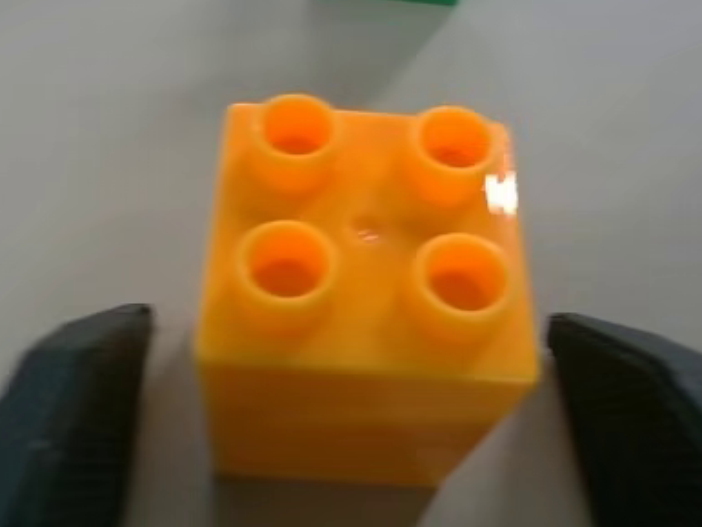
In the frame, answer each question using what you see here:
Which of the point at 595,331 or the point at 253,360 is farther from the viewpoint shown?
the point at 595,331

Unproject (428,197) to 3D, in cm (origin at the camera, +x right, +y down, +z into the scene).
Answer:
(0.8, -0.7, 8.0)

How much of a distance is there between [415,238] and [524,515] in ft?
0.138

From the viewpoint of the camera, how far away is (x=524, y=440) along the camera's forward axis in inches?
3.90

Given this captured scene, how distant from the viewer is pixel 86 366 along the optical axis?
0.077m

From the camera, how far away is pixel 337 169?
3.20 inches

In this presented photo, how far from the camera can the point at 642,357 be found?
83mm

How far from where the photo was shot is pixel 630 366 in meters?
0.084

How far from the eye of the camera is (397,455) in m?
0.086

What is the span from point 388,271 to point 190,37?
0.086m

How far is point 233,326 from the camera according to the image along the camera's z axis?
0.229 ft

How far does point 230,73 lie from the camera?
0.445 ft

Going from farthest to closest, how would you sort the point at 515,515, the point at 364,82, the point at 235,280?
the point at 364,82
the point at 515,515
the point at 235,280

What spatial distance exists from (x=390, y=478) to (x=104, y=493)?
0.036 m

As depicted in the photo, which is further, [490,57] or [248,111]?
[490,57]

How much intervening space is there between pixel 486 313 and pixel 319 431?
25 mm

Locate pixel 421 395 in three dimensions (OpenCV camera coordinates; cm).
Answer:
(0.7, 1.3, 7.3)

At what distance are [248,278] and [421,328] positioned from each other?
18mm

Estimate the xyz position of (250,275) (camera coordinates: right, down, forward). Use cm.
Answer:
(-1.0, 0.1, 7.1)

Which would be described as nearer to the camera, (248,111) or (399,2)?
(248,111)

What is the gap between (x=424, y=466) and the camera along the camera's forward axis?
0.088 m

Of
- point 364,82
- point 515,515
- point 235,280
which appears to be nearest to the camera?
point 235,280

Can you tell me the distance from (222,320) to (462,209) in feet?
0.096
